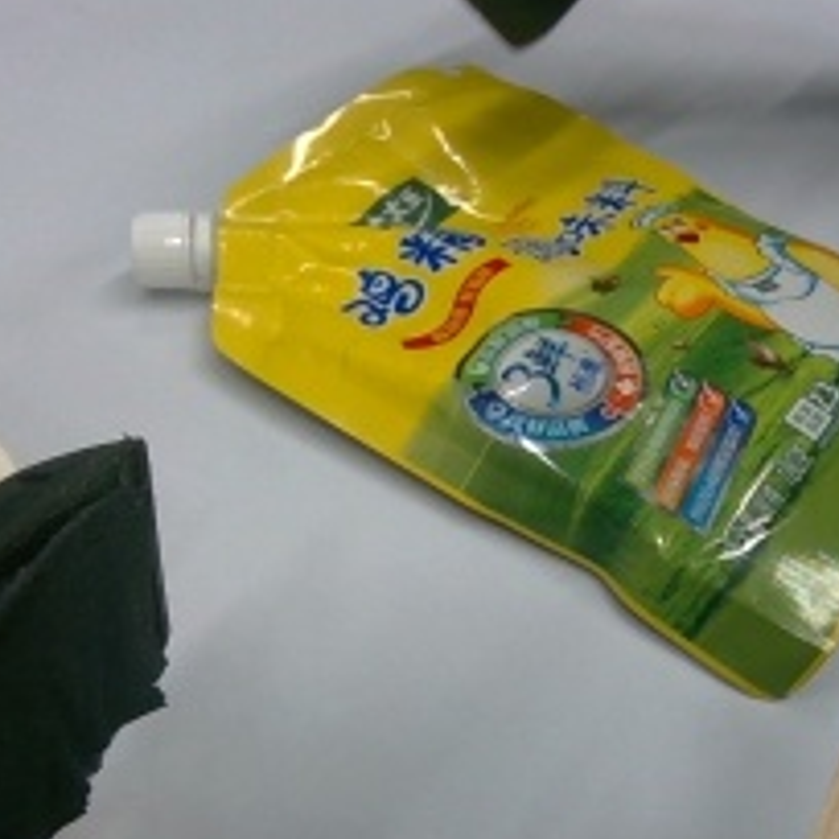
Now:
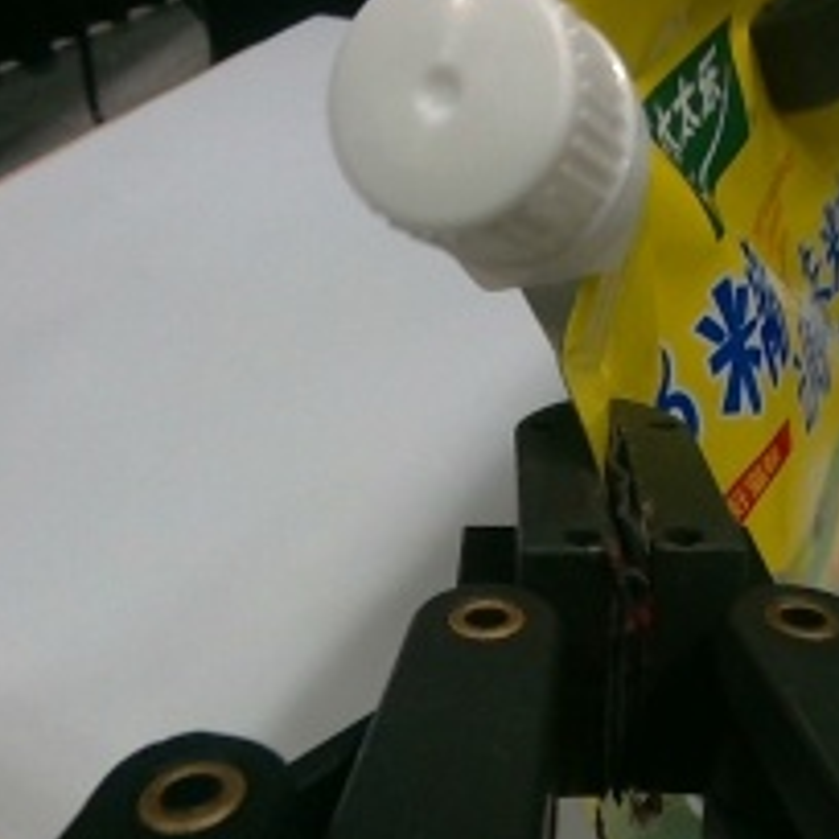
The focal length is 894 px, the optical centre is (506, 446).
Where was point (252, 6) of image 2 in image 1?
out of view
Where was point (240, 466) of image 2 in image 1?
[146, 167]
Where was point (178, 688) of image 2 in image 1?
[41, 328]
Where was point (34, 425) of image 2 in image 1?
out of view
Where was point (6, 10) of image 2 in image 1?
out of view
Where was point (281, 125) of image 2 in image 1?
out of view
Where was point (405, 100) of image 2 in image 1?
out of view
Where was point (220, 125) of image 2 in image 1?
out of view
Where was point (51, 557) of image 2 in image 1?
out of view
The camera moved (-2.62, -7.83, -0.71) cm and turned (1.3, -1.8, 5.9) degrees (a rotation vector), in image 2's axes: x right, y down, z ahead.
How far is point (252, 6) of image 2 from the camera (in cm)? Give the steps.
In image 1: out of view, so can't triangulate
Estimated depth ~ 120.7 cm
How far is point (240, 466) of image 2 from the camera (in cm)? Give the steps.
In image 1: (146, 167)
Lens distortion: small
With the camera's turn undone = (146, 167) rotated by (-1.3, 1.8, -5.9) degrees = (155, 229)
Parallax in y = 229 - 466 = -237 px
Pixels from centre = 229 - 446 = -217 px
Depth = (focal length * move down - pixels from centre * move ahead) / parallax = (894 * (-7.83) - (-217) * (-0.71)) / (-237) = (-7000.02 - 154.07) / (-237) = -7154.09 / (-237) = 30.2 cm
